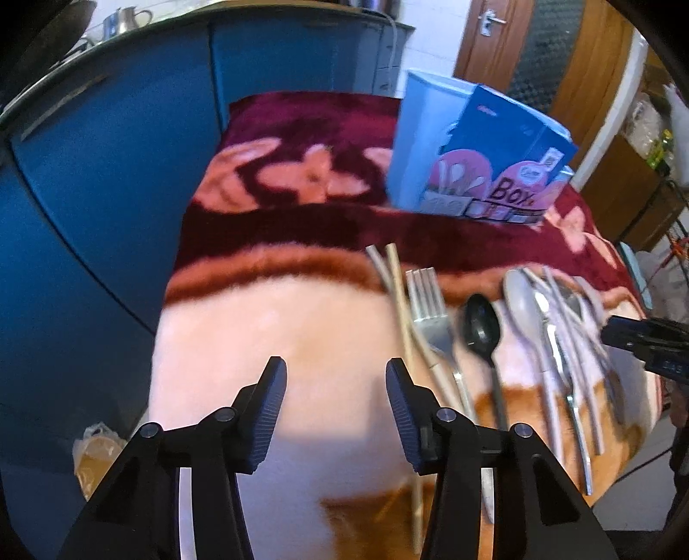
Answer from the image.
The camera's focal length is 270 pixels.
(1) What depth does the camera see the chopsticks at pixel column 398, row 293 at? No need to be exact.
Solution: 158 mm
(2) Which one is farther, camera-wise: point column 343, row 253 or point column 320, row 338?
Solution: point column 343, row 253
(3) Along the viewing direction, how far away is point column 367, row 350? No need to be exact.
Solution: 145 mm
